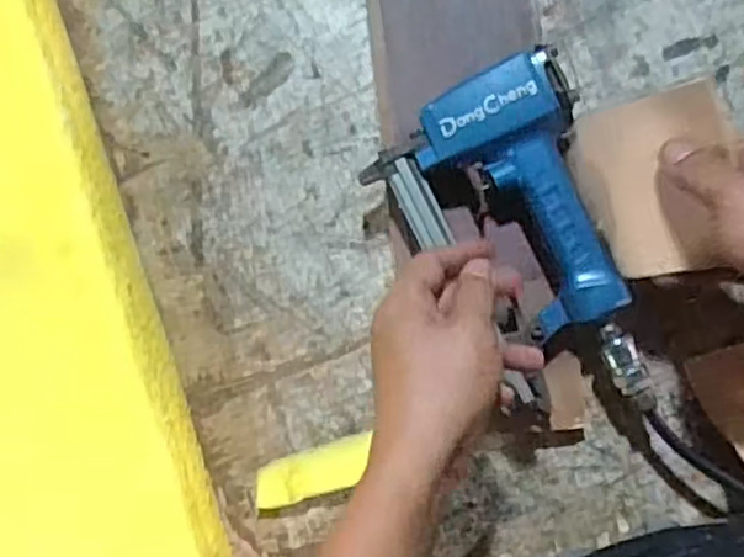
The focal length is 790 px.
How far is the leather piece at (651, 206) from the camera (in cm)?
45.5
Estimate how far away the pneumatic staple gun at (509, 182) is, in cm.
50.7
